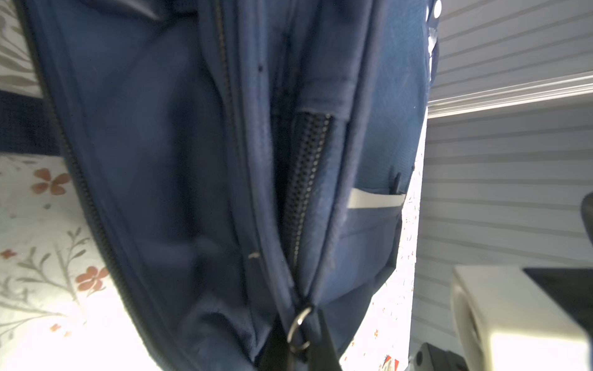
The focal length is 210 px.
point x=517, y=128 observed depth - 22.2 inches.
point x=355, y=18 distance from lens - 2.2 inches.
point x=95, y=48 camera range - 2.7 inches.
